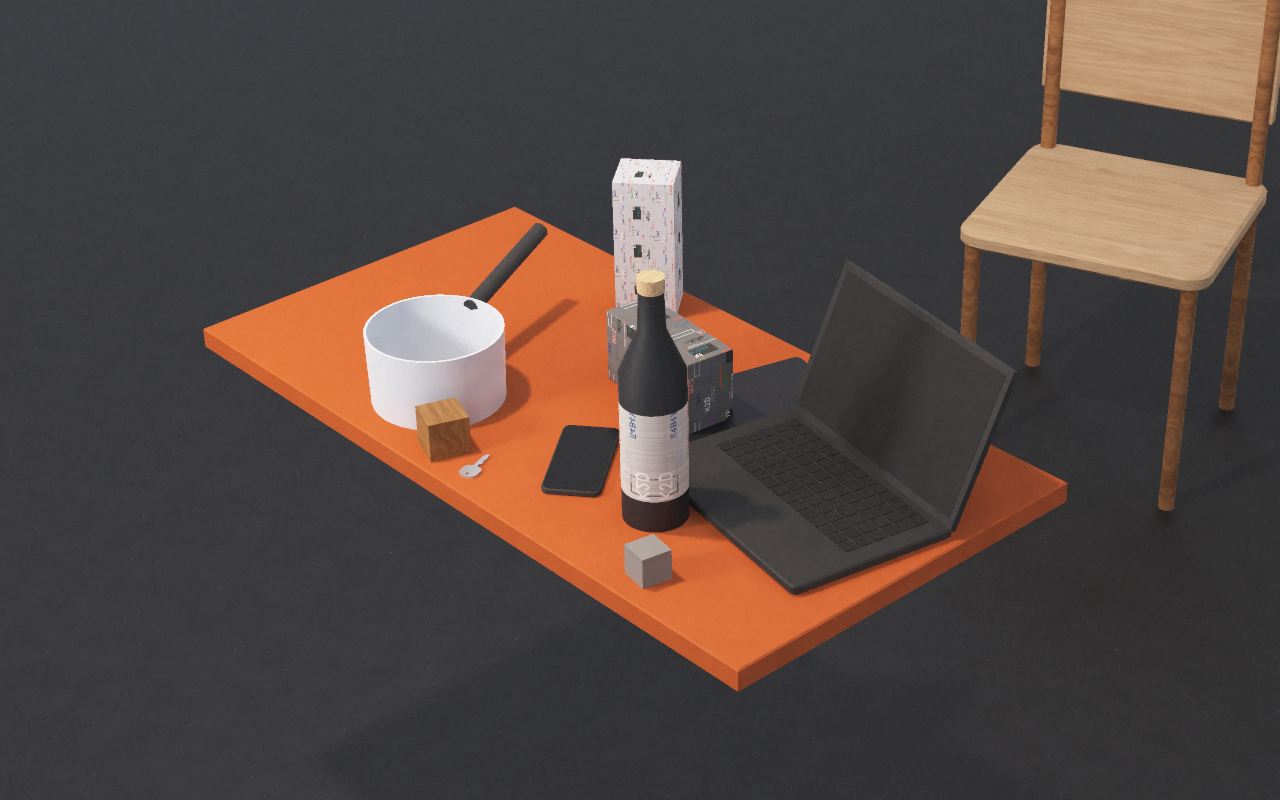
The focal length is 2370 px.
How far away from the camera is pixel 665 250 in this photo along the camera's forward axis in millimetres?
3005

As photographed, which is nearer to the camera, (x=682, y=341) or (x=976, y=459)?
(x=976, y=459)

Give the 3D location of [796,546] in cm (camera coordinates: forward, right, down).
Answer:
(257.7, 17.0, 15.9)

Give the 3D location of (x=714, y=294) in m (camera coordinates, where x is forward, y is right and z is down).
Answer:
(4.855, 0.153, -0.216)

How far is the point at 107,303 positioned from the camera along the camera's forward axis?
4.879 m

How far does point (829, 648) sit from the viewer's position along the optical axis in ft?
12.481

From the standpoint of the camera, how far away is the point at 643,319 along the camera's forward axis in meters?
2.522

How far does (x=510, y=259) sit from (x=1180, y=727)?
135.8 cm

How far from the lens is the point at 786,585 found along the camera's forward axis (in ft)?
8.271

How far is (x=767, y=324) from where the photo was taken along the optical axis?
4.740 meters

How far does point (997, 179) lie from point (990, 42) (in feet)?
2.662

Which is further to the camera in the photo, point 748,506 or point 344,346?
point 344,346

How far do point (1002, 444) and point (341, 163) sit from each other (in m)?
1.860

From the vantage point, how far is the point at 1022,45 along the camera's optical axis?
19.585 ft

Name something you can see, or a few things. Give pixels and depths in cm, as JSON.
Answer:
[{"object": "pot", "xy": [440, 340], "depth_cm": 295.2}, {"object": "bottle", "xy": [653, 418], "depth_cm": 255.5}]

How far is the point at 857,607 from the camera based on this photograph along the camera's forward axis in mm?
2511

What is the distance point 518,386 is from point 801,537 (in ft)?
1.604

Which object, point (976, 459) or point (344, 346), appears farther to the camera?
point (344, 346)
